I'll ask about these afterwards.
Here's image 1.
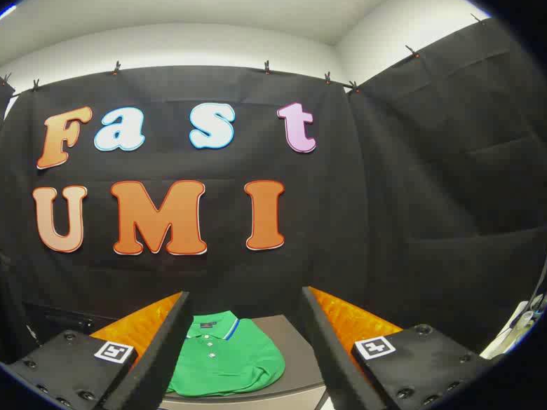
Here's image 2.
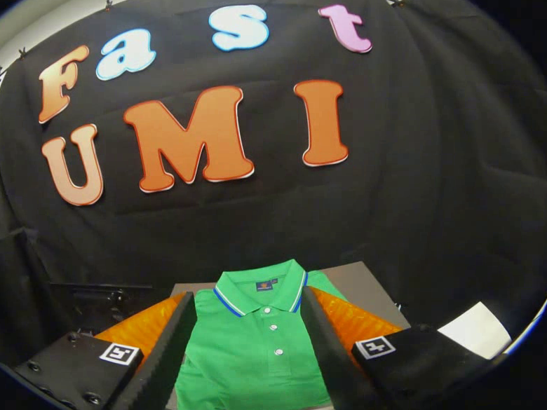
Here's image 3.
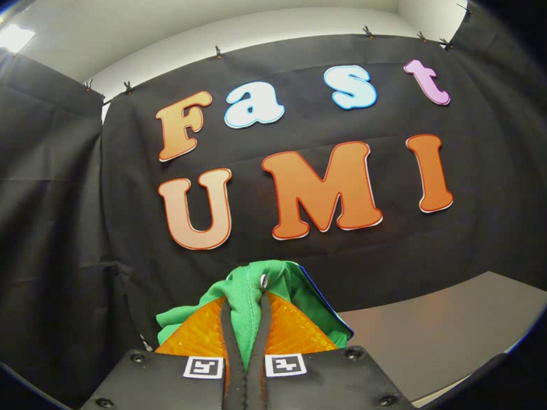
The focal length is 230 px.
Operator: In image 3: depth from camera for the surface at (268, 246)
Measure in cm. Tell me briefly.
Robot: Somewhere near 74.9 centimeters.
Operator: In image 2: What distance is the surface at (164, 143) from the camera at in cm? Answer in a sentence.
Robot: I'd estimate 57.3 centimeters.
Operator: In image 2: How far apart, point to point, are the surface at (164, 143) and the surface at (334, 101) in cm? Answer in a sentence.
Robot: I'd say 53.5 centimeters.
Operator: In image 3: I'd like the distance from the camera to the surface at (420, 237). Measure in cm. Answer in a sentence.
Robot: It's roughly 67.1 centimeters from the lens.
